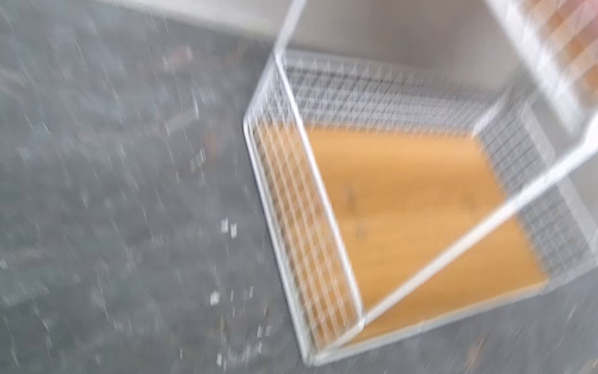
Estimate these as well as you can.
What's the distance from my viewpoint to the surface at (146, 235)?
About 12.3 inches
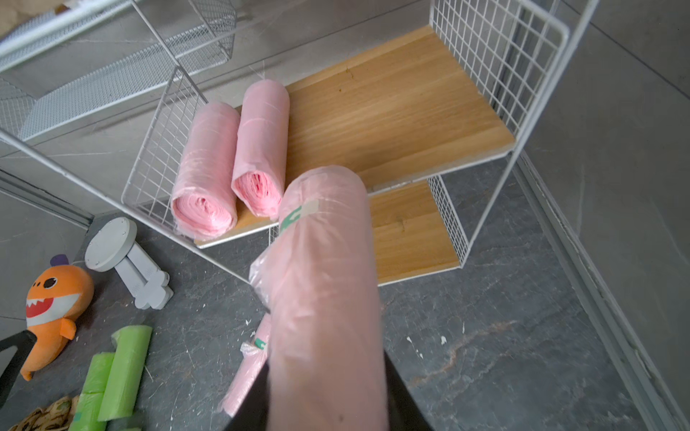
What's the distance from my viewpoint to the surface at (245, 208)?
About 9.1 inches
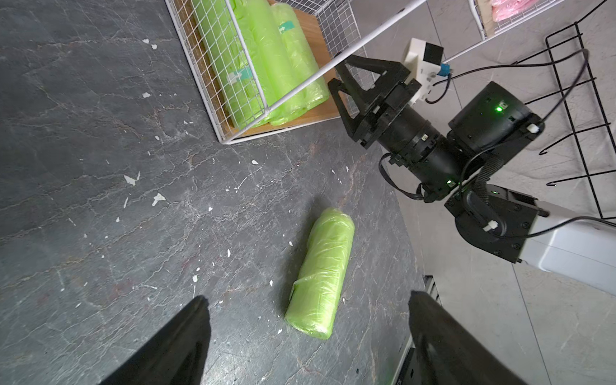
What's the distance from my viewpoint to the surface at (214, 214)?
About 9.6 inches
